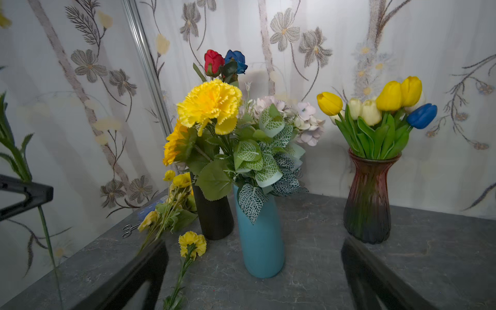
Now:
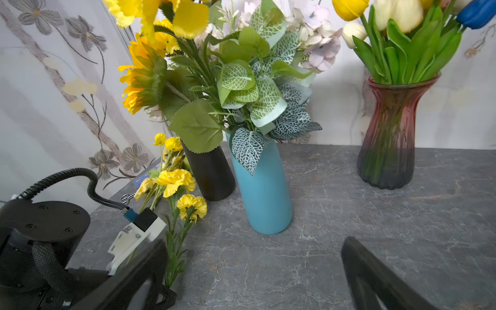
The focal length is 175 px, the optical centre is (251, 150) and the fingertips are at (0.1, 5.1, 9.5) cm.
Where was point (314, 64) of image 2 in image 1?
[305, 140]
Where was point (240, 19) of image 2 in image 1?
[253, 107]
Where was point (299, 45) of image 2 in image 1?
[293, 131]
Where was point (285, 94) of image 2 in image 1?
[282, 162]
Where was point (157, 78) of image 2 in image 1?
[191, 145]
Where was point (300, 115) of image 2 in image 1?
[292, 180]
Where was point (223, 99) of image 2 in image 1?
[237, 165]
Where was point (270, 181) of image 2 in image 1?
[267, 230]
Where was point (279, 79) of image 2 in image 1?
[278, 152]
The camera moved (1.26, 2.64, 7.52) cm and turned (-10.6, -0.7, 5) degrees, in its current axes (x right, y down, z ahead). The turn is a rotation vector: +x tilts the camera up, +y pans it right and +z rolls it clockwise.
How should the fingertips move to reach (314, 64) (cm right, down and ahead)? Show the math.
Same point in image 1: (305, 140)
Lens distortion: small, but non-square pixels can throw off triangulation
Depth ≈ 24.7 cm
Right of the camera ≈ 8.9 cm
Down from the camera ≈ -11.4 cm
From the fingertips = (right, down, depth) − fingertips = (8.9, -11.4, 24.7) − (0.1, 5.1, 9.5) = (8.8, -16.5, 15.2) cm
Would the fingertips close on that exact spot? no
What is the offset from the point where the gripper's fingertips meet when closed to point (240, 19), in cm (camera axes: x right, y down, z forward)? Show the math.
Same point in image 1: (253, 107)
Lens distortion: small, but non-square pixels can throw off triangulation
Depth ≈ 22.2 cm
Right of the camera ≈ -1.4 cm
Down from the camera ≈ -15.6 cm
From the fingertips = (right, down, depth) − fingertips = (-1.4, -15.6, 22.2) − (0.1, 5.1, 9.5) = (-1.5, -20.7, 12.7) cm
Would the fingertips close on that exact spot? no
